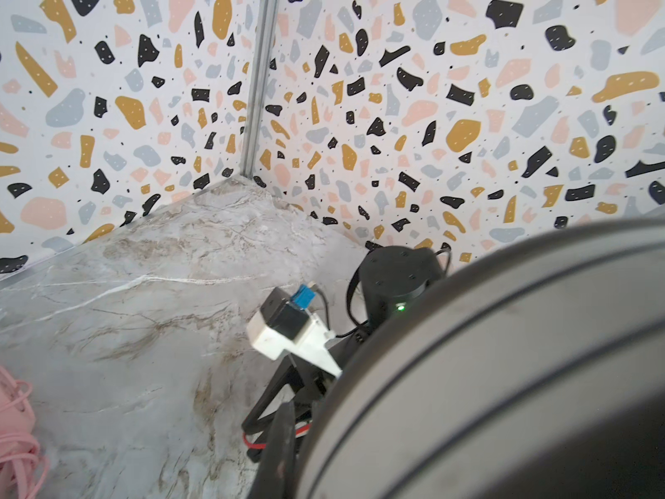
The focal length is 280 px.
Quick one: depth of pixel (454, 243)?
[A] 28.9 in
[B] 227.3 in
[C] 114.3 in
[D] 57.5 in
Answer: A
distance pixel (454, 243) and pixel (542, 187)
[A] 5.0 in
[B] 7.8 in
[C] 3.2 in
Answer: B
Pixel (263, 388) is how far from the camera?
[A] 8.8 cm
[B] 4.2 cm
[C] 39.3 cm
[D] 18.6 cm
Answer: C
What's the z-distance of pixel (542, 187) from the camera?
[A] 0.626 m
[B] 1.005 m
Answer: A
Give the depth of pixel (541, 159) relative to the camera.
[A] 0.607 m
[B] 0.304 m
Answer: A
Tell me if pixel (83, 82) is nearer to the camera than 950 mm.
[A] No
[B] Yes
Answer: B
